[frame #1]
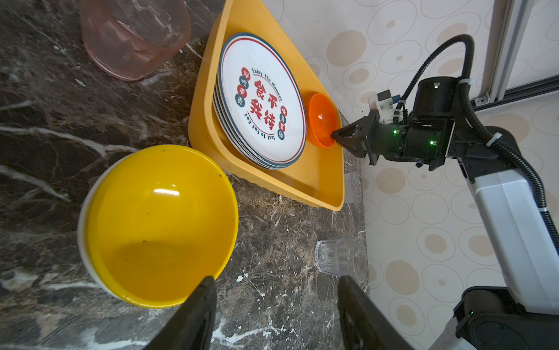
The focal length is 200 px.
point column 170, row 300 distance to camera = 14 cm
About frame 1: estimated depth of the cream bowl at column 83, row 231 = 12 cm
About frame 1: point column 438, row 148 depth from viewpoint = 32 cm
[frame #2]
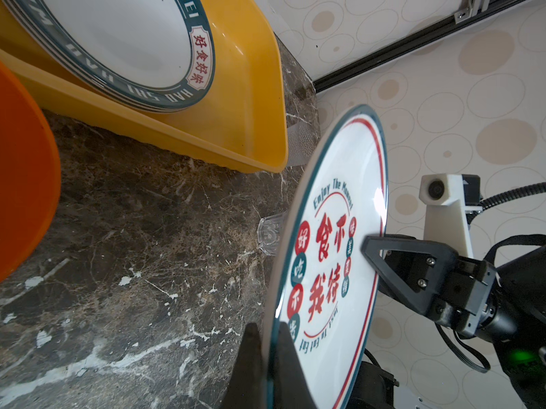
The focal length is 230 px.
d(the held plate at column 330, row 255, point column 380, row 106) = 72 cm
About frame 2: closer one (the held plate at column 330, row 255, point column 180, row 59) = the held plate at column 330, row 255
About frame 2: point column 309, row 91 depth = 72 cm
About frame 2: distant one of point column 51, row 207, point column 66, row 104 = point column 66, row 104
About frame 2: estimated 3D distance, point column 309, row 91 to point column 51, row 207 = 73 cm
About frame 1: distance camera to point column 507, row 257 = 28 cm
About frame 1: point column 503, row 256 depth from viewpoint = 28 cm
